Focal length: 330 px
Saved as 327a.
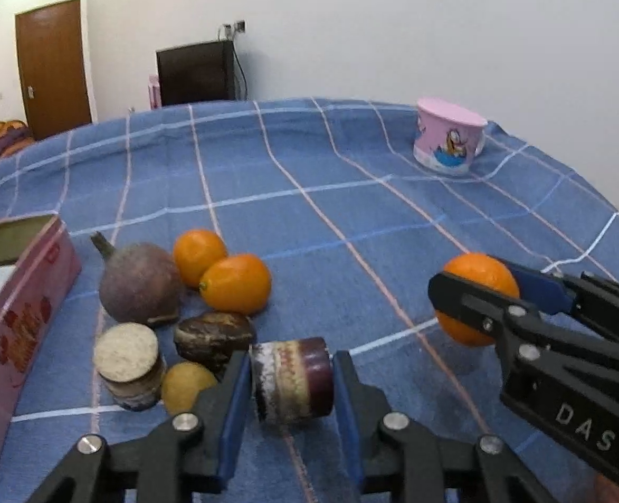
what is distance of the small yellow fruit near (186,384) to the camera ~11.7 cm.
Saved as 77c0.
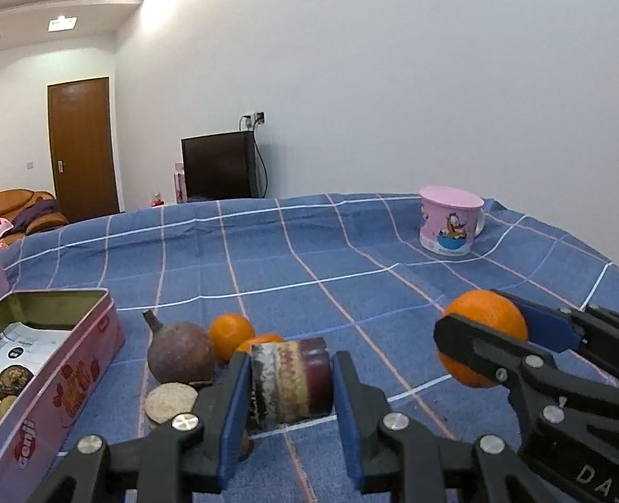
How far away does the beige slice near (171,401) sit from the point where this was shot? ~15.2 cm.
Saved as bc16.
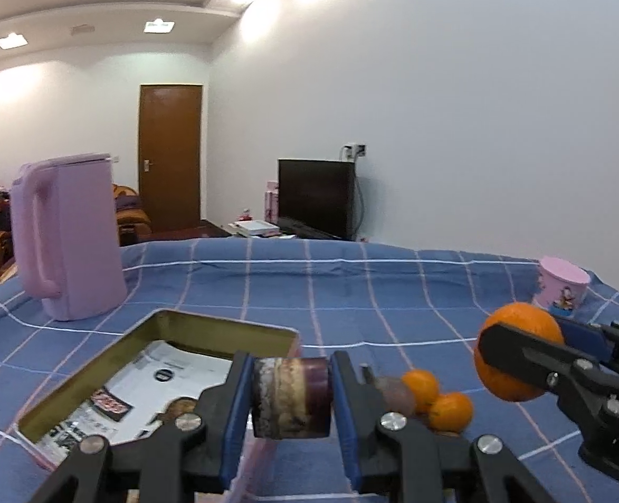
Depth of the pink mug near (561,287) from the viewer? ~38.9 cm.
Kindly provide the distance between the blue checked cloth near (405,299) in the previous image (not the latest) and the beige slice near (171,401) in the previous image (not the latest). ~24.1 cm.
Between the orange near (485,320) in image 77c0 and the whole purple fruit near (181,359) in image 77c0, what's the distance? ~17.0 cm.
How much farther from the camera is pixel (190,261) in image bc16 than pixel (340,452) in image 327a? 35.7 cm.
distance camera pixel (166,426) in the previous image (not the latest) ~6.9 cm.
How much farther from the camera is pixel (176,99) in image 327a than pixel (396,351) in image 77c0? 151.4 cm.
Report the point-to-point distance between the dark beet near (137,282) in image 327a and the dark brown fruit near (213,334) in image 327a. ~5.0 cm.
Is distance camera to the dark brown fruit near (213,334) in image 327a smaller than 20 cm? Yes.
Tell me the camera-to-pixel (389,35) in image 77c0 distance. ~105.7 cm.
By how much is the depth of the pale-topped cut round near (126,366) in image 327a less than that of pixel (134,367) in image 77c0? 9.9 cm.
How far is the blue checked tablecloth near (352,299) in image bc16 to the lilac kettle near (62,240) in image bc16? ~39.9 cm.
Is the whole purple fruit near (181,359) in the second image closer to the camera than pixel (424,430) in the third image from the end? No.
